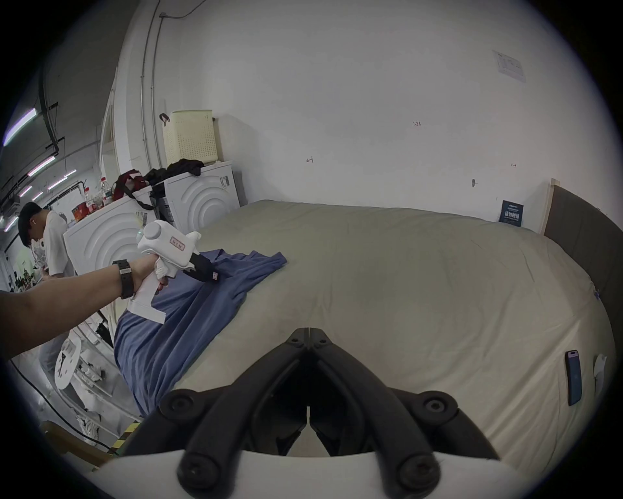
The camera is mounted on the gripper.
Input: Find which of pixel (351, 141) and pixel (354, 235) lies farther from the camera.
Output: pixel (351, 141)
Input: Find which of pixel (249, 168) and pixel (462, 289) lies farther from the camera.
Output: pixel (249, 168)
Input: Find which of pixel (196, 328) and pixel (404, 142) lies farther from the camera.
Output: pixel (404, 142)
